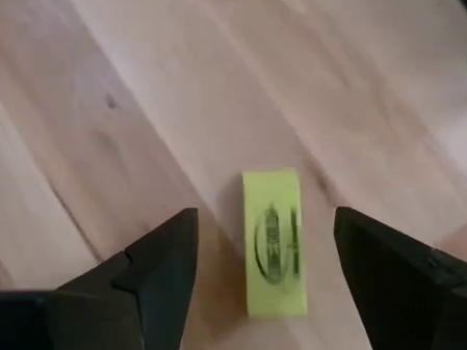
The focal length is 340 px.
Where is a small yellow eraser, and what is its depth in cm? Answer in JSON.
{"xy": [273, 215], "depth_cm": 11.7}
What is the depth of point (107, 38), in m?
0.133
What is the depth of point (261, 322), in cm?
11.7
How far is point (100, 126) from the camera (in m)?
0.127
